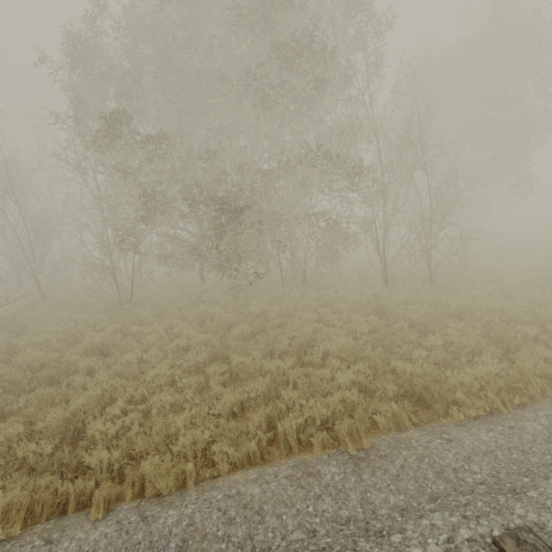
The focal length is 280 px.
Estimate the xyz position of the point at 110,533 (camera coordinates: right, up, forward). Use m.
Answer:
(-1.83, -2.85, 3.06)

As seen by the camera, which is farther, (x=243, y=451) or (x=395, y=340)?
(x=395, y=340)

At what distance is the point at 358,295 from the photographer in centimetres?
1123

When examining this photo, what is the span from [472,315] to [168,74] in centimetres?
1443

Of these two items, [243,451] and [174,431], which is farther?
[174,431]

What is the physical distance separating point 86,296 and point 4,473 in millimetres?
12823

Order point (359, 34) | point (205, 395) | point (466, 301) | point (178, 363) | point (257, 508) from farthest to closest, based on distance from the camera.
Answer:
point (359, 34)
point (466, 301)
point (178, 363)
point (205, 395)
point (257, 508)

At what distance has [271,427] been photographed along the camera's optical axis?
514cm

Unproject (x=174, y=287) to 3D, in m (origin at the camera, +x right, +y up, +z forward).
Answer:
(-5.67, -0.65, 15.44)

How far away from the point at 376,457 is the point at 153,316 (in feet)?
35.6

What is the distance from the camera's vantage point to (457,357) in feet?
21.7

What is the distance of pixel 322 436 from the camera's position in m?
4.34

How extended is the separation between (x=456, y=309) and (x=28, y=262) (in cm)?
2076

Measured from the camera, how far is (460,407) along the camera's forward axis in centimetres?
478

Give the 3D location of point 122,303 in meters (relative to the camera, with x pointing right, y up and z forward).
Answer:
(-7.64, -1.35, 13.70)

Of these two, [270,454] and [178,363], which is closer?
[270,454]

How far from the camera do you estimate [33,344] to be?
9.63 metres

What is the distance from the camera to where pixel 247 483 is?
354 centimetres

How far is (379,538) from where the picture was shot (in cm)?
264

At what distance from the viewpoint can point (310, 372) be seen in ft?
21.7

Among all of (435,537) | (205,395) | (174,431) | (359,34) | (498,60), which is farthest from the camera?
(498,60)

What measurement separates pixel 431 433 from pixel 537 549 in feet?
5.31

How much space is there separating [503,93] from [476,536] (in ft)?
83.8
